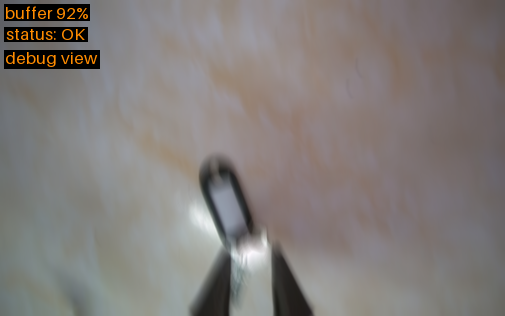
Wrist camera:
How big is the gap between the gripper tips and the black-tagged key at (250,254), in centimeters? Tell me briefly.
The distance from the fingertips to the black-tagged key at (250,254) is 1.5 centimetres.

